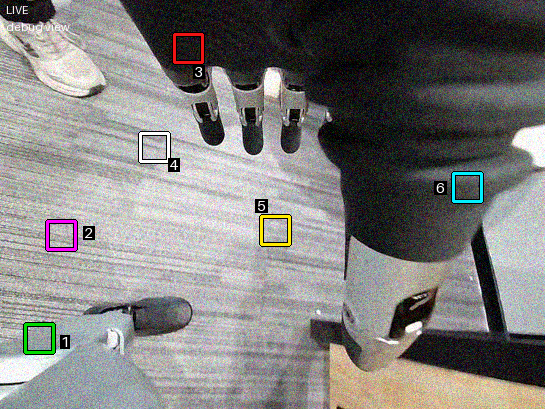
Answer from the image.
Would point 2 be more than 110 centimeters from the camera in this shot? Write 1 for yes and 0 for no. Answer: 0
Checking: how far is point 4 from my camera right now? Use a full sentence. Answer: From the viewpoint of this photo, point 4 is 64.3 centimeters away.
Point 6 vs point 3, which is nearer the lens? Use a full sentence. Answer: Between point 6 and point 3, the lens is nearest to point 6.
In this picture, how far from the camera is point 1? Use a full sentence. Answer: In this image, the depth of point 1 is roughly 22.6 centimeters.
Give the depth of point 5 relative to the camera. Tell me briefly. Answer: Point 5 has a depth from the camera of 67.8 centimeters.
